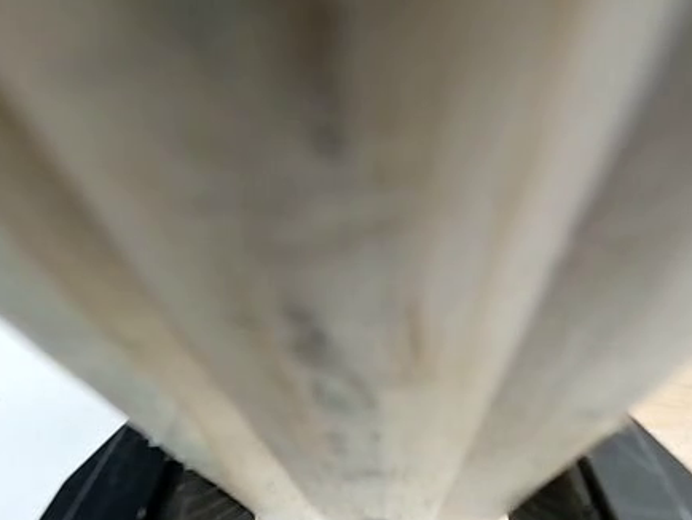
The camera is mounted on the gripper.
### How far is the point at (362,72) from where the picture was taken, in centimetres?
around 3.5 cm

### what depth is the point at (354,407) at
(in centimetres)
around 5.4 cm

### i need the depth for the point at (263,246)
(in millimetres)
around 43 mm

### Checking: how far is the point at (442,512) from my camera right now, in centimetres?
around 6.7 cm

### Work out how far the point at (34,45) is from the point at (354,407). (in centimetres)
around 4.3 cm

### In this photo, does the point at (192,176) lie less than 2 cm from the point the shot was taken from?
no

